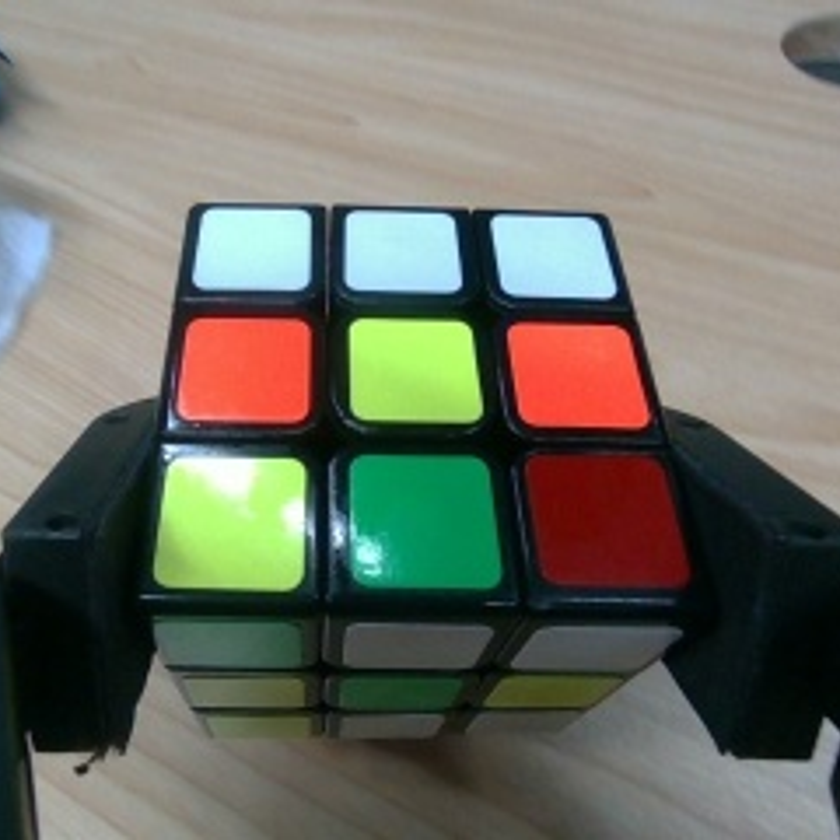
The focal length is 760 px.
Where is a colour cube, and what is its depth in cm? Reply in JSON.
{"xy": [418, 575], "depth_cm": 7.3}
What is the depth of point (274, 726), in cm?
10.3
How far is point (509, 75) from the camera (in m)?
0.267
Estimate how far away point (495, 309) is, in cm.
8.9
